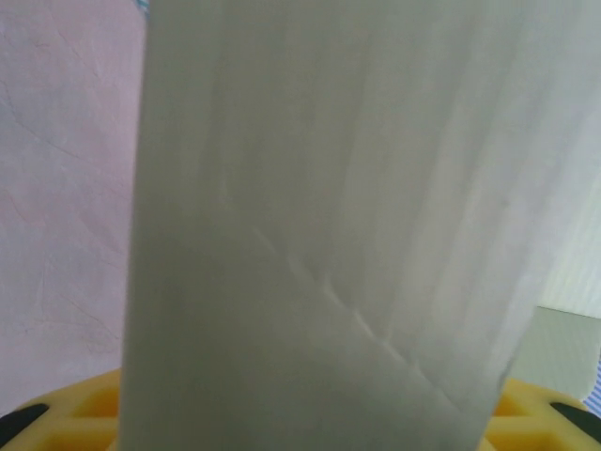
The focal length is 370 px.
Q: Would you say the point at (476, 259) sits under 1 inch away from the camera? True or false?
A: false
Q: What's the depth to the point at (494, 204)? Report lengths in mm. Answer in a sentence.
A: The distance from the camera to the point at (494, 204) is 49 millimeters.
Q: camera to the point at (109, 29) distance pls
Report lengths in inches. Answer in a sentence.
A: In camera coordinates, the point at (109, 29) has a depth of 10.4 inches.
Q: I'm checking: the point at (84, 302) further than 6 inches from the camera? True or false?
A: true
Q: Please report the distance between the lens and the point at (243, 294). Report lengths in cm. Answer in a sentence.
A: The camera sees the point at (243, 294) at a depth of 5.1 centimeters.
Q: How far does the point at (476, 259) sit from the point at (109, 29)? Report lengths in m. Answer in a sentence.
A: The distance of the point at (109, 29) from the point at (476, 259) is about 0.303 meters.
